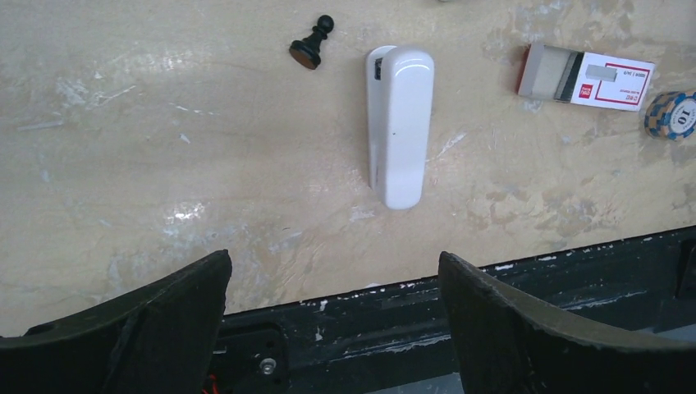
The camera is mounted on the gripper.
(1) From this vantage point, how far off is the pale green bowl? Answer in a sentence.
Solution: I can't spot any pale green bowl.
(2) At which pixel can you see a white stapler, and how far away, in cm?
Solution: (x=400, y=122), 20.9 centimetres
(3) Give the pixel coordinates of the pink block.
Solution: This image doesn't seem to have a pink block in it.
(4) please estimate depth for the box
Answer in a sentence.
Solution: It's 26.2 centimetres away.
